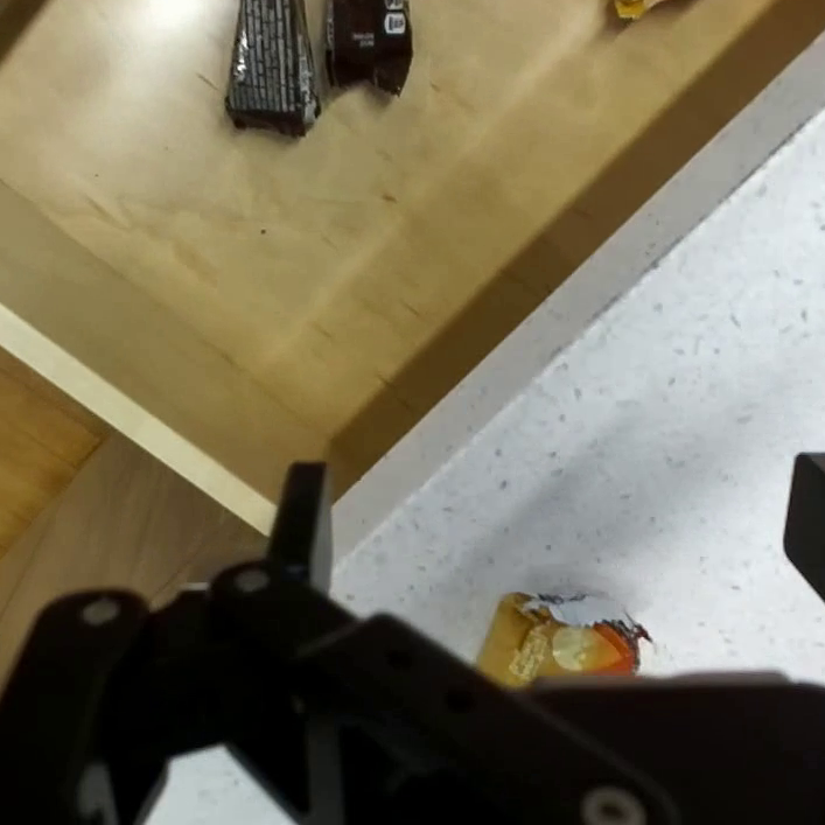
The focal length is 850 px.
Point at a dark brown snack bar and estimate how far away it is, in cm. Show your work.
Location: (369, 27)
Opposite edges: (327, 39), (411, 39)
Size in the image = 411 - 327 = 84 px
True size ≈ 3.1 cm
Distance from the camera = focal length · true size / size in the image = 850 · 3.1 / 84 = 31.4 cm
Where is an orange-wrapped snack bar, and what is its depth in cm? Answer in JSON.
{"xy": [560, 634], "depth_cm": 24.7}
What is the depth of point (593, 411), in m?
0.240
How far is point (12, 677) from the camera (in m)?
0.094
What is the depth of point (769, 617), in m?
0.276
